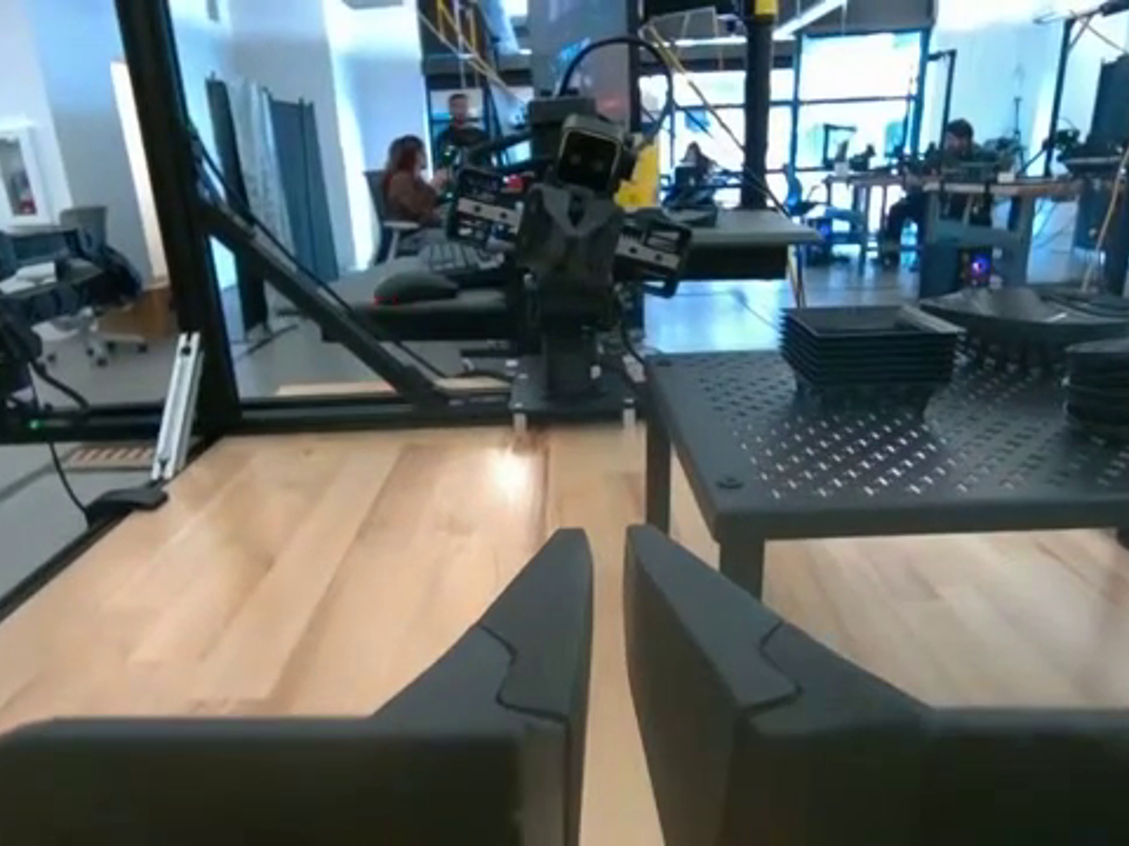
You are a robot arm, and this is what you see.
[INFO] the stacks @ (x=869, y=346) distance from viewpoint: 32.8 cm
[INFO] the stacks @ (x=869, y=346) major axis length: 7.3 cm
